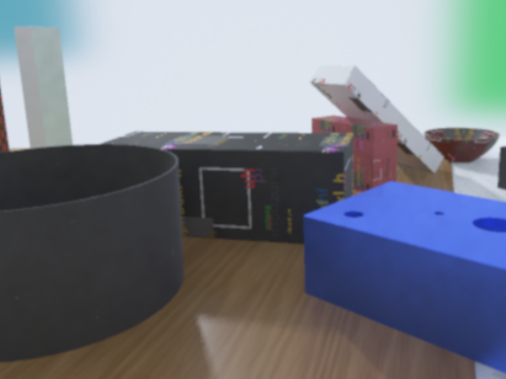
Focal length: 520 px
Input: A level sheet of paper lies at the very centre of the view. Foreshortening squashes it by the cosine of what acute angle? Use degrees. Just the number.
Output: 74
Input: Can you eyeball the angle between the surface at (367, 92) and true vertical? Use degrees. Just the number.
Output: 0
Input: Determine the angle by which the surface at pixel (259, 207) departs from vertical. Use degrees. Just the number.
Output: 0
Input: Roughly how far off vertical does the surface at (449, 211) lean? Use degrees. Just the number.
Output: 90
